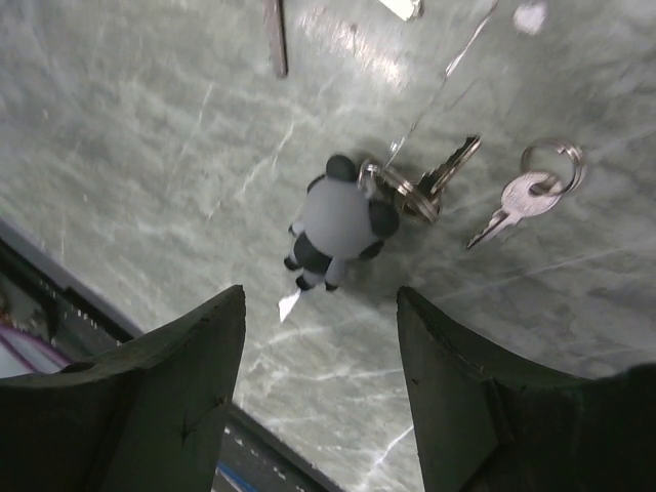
Operator: Is the thin metal key located at 520,204 less than 0.2 metres from where the fingers end?
Robot: yes
Operator: Which way, and how far, should the hand shift sideways to be centered on the panda charm located at 342,226?
Robot: Close to 0.008 metres to the right.
